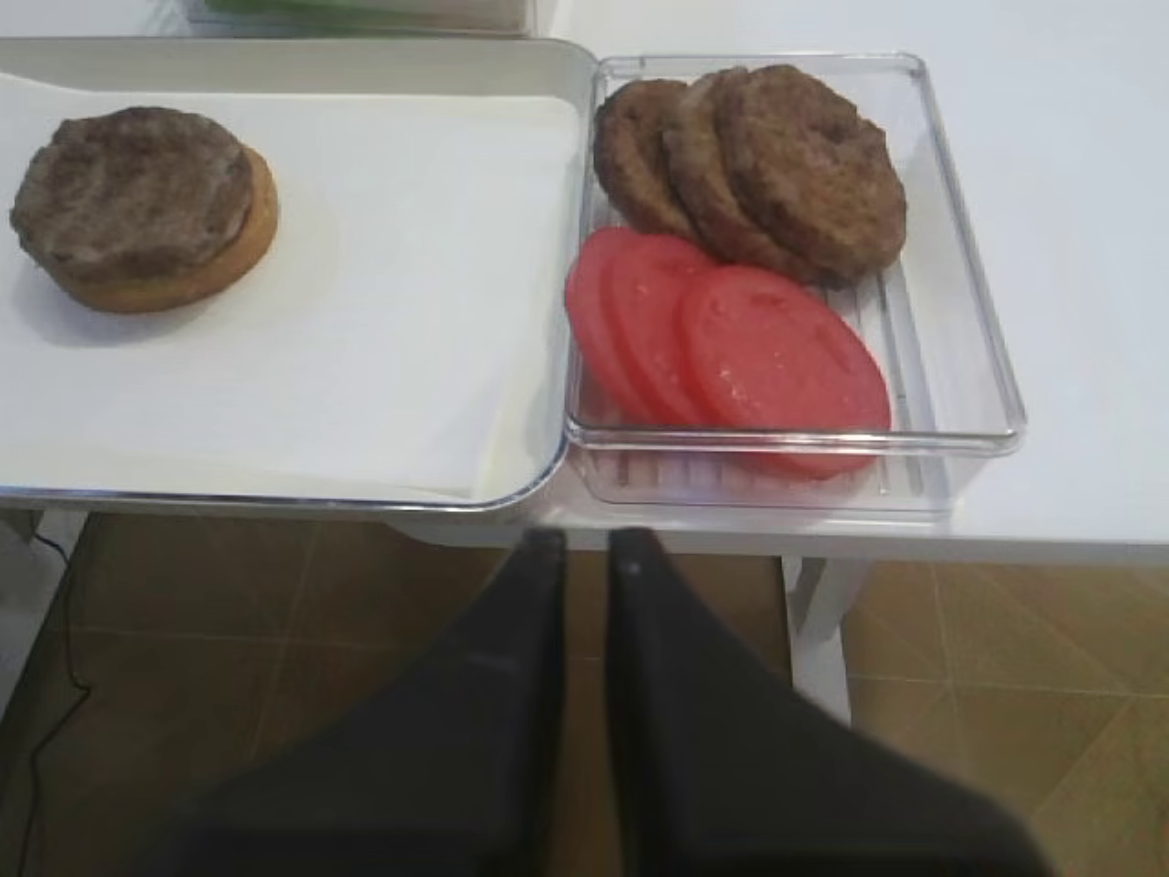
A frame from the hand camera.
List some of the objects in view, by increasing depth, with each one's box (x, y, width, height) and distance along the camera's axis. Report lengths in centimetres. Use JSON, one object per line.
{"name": "red tomato slice", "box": [566, 227, 88, 195], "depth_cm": 28.7}
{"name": "red tomato slice", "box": [603, 236, 113, 190], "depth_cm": 29.8}
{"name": "red tomato slice", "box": [681, 267, 210, 212], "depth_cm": 29.9}
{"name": "brown burger patty", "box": [663, 68, 172, 215], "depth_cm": 31.6}
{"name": "brown burger patty", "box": [594, 80, 107, 163], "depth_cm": 32.1}
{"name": "brown burger patty", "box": [716, 66, 190, 215], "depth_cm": 33.3}
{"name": "clear plastic container", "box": [566, 53, 459, 462], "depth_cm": 34.4}
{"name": "white tray", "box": [0, 40, 595, 470], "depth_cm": 34.6}
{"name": "brown burger patty", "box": [11, 108, 241, 173], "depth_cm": 34.7}

